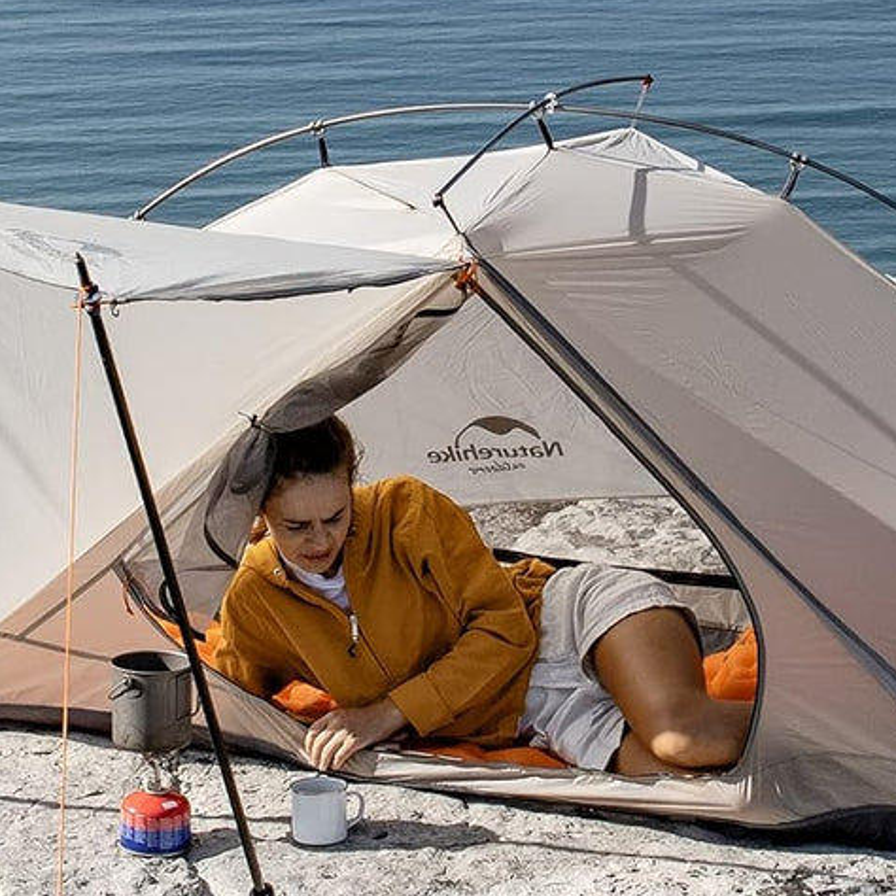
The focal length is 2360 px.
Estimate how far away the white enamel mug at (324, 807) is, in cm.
777.7
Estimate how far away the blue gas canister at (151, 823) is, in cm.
764.8
